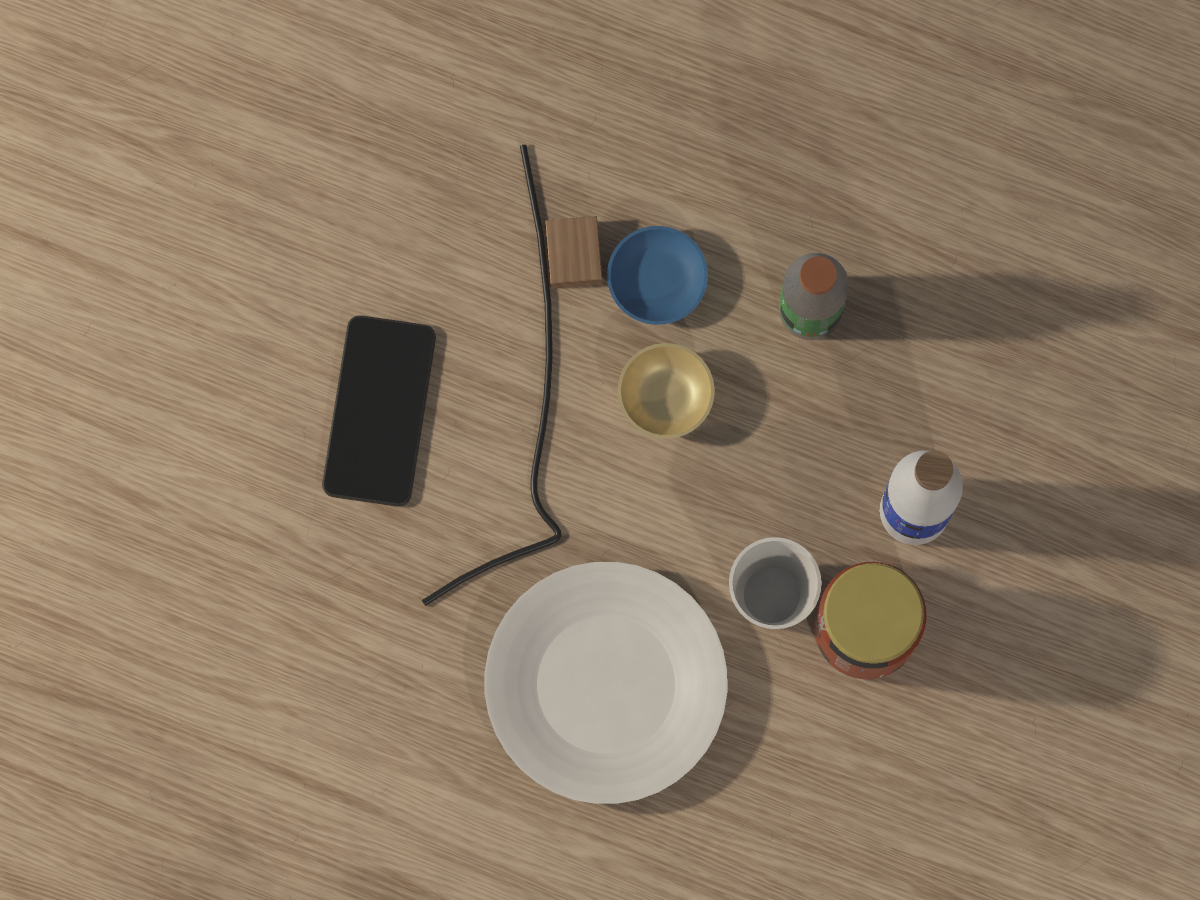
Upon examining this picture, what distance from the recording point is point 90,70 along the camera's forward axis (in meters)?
3.548

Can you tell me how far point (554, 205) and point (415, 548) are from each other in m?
0.322

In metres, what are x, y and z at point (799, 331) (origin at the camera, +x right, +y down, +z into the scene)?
(0.171, -0.101, 3.479)

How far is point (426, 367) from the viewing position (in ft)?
11.470

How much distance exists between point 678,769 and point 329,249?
1.781ft

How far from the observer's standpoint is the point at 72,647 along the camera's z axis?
11.379 feet

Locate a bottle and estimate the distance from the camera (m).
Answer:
(921, 497), 3.305 m

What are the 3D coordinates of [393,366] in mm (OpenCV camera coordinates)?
(-177, -72, 3496)

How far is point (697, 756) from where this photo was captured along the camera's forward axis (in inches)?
134.88

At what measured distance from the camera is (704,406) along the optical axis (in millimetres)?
3477

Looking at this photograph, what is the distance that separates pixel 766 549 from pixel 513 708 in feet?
0.833

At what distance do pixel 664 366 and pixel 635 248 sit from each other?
0.348ft

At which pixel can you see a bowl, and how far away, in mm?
(666,390), 3495 mm

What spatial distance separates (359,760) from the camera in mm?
3451

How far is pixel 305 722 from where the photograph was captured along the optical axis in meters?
3.457

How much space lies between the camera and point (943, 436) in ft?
11.455
